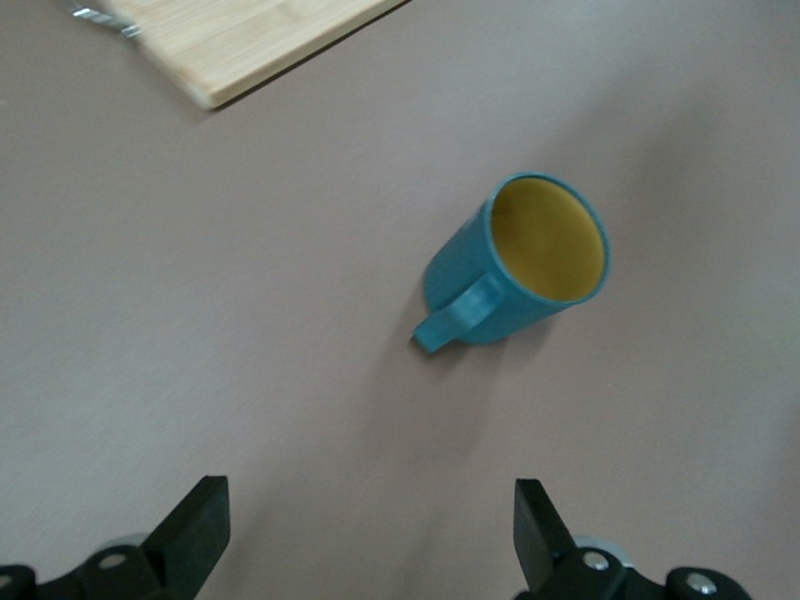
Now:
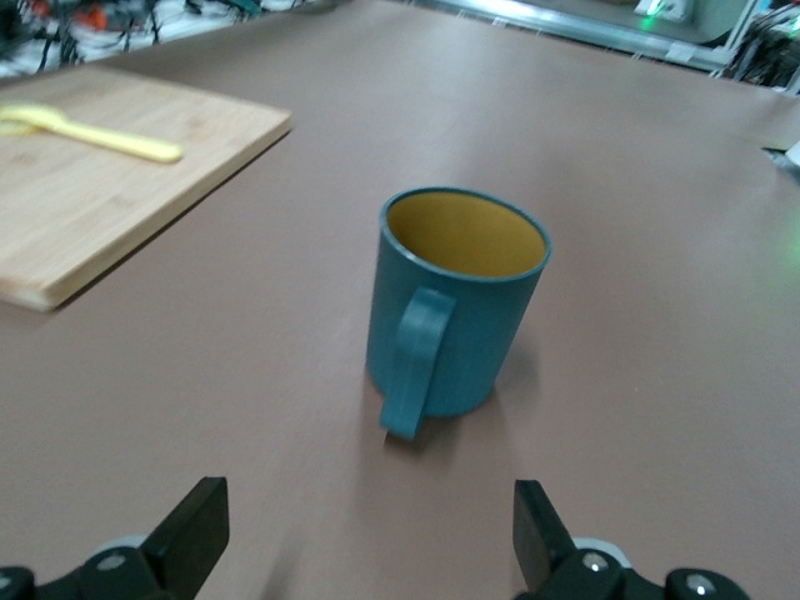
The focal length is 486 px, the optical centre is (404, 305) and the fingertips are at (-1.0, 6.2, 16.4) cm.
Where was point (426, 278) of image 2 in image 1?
[495, 270]
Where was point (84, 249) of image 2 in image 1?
[249, 60]
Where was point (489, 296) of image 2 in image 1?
[532, 305]
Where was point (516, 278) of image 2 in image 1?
[559, 304]
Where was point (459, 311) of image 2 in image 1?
[505, 304]
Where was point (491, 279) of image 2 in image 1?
[540, 298]
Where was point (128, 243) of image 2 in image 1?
[285, 62]
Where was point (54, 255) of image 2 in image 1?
[224, 58]
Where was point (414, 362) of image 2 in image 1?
[457, 320]
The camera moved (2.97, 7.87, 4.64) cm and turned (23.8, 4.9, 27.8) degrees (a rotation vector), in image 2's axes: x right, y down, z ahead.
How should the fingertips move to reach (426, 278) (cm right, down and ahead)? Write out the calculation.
Same point in image 1: (495, 270)
Lens distortion: small
Without the rotation = (495, 270) rotated by (-23.8, -4.9, -27.8) degrees = (478, 439)
Disparity in y = 439 - 278 = 161 px
Pixels from centre = 439 - 305 = 134 px
Depth = (focal length * move down - pixels from centre * move ahead) / disparity = (486 * 7.87 - 134 * 4.64) / 161 = (3824.82 - 621.76) / 161 = 3203.06 / 161 = 19.9 cm
Right of the camera = (x - centre x) * depth / focal length = (426 - 404) * 19.9 / 486 = 0.9 cm
Down from the camera = (y - centre y) * depth / focal length = (278 - 305) * 19.9 / 486 = -1.1 cm
Offset = (right, down, depth) - fingertips = (0.9, -1.1, 19.9) - (-1.0, 6.2, 16.4) = (1.9, -7.3, 3.5) cm
Is that point where the fingertips would close? no
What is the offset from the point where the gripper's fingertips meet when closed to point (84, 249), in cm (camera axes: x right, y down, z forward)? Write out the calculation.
Same point in image 1: (249, 60)
Lens distortion: small
Without the rotation = (249, 60) rotated by (-23.8, -4.9, -27.8) degrees = (170, 371)
Disparity in y = 371 - 249 = 122 px
Pixels from centre = 371 - 305 = 66 px
Depth = (focal length * move down - pixels from centre * move ahead) / disparity = (486 * 7.87 - 66 * 4.64) / 122 = (3824.82 - 306.24) / 122 = 3518.58 / 122 = 28.8 cm
Right of the camera: about -19.2 cm
Down from the camera: about -3.4 cm
Offset = (right, down, depth) - fingertips = (-19.2, -3.4, 28.8) - (-1.0, 6.2, 16.4) = (-18.2, -9.6, 12.4) cm
Is that point where the fingertips would close? no
